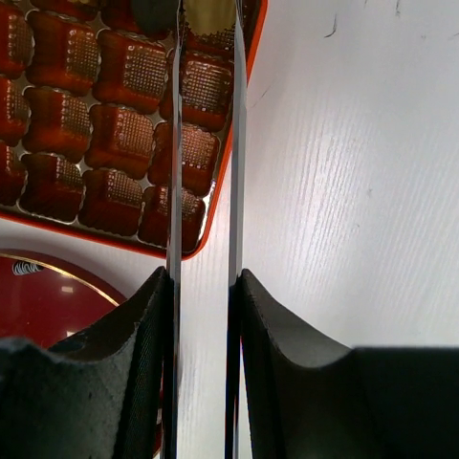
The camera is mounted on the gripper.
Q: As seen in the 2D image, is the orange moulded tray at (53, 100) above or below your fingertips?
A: In the 2D image, the orange moulded tray at (53, 100) is above the fingertips.
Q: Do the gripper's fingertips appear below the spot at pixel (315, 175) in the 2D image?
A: Yes.
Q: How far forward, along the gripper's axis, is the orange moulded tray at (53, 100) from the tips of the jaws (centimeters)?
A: 14.6 centimeters in the pointing direction.
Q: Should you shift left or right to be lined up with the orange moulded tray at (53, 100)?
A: I'm going with left.
